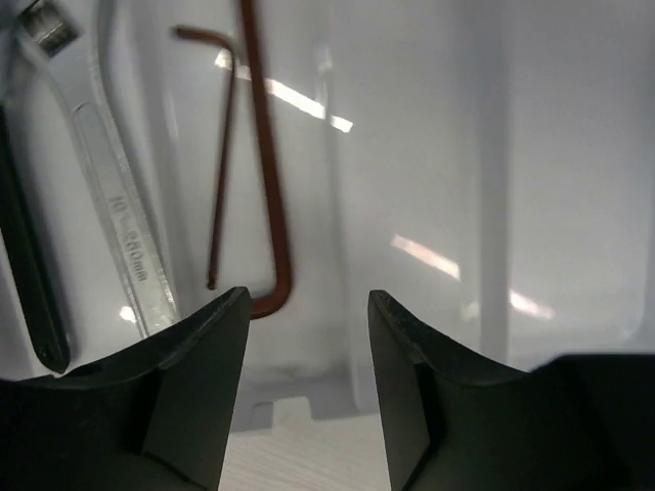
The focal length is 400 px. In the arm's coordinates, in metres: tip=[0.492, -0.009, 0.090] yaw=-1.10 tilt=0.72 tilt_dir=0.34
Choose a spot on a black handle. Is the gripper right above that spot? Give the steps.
Black handle: pixel (26, 266)
Going straight down, the gripper lands at: (299, 265)
Error right in the picture ~ -0.136 m
Error up in the picture ~ 0.000 m
Picture right, in the arm's axes = (cos(yaw), sin(yaw)) = (cos(-1.10), sin(-1.10)) = (0.454, -0.891)
Picture up, in the arm's axes = (-sin(yaw), cos(yaw)) = (0.891, 0.454)
Move = error right * picture right + error up * picture up = -0.136 * (0.454, -0.891) + 0.000 * (0.891, 0.454) = (-0.062, 0.121) m
Target = tip + move = (0.492, -0.009) + (-0.062, 0.121) = (0.430, 0.112) m
Distance to move = sqrt((-0.062)**2 + 0.121**2) = 0.136 m
Lined up (within 0.02 m)? 0.136 >= 0.02, so no
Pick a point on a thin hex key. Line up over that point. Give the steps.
Thin hex key: pixel (221, 164)
Going straight down, the gripper lands at: (299, 265)
Error right in the picture ~ -0.038 m
Error up in the picture ~ 0.051 m
Picture right, in the arm's axes = (cos(yaw), sin(yaw)) = (cos(-1.10), sin(-1.10)) = (0.454, -0.891)
Picture up, in the arm's axes = (-sin(yaw), cos(yaw)) = (0.891, 0.454)
Move = error right * picture right + error up * picture up = -0.038 * (0.454, -0.891) + 0.051 * (0.891, 0.454) = (0.028, 0.057) m
Target = tip + move = (0.492, -0.009) + (0.028, 0.057) = (0.520, 0.048) m
Distance to move = sqrt(0.028**2 + 0.057**2) = 0.064 m
Lined up before moving (within 0.02 m)? 0.064 >= 0.02, so no
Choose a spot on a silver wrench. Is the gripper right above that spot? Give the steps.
Silver wrench: pixel (118, 215)
Going straight down, the gripper lands at: (299, 265)
Error right in the picture ~ -0.089 m
Error up in the picture ~ 0.025 m
Picture right, in the arm's axes = (cos(yaw), sin(yaw)) = (cos(-1.10), sin(-1.10)) = (0.454, -0.891)
Picture up, in the arm's axes = (-sin(yaw), cos(yaw)) = (0.891, 0.454)
Move = error right * picture right + error up * picture up = -0.089 * (0.454, -0.891) + 0.025 * (0.891, 0.454) = (-0.018, 0.091) m
Target = tip + move = (0.492, -0.009) + (-0.018, 0.091) = (0.474, 0.082) m
Distance to move = sqrt((-0.018)**2 + 0.091**2) = 0.093 m
Lined up (within 0.02 m)? 0.093 >= 0.02, so no
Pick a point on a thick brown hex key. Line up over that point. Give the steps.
Thick brown hex key: pixel (267, 174)
Going straight down, the gripper lands at: (299, 265)
Error right in the picture ~ -0.015 m
Error up in the picture ~ 0.046 m
Picture right, in the arm's axes = (cos(yaw), sin(yaw)) = (cos(-1.10), sin(-1.10)) = (0.454, -0.891)
Picture up, in the arm's axes = (-sin(yaw), cos(yaw)) = (0.891, 0.454)
Move = error right * picture right + error up * picture up = -0.015 * (0.454, -0.891) + 0.046 * (0.891, 0.454) = (0.034, 0.034) m
Target = tip + move = (0.492, -0.009) + (0.034, 0.034) = (0.526, 0.025) m
Distance to move = sqrt(0.034**2 + 0.034**2) = 0.048 m
Lined up before moving (within 0.02 m)? 0.048 >= 0.02, so no
